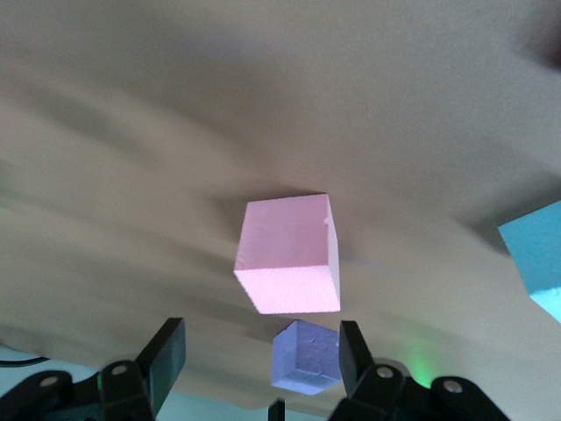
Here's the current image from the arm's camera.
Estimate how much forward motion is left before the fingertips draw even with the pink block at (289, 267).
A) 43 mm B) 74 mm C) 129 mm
A)
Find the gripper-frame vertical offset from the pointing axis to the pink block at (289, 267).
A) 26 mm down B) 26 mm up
B)
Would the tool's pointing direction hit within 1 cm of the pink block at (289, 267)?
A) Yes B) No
B)
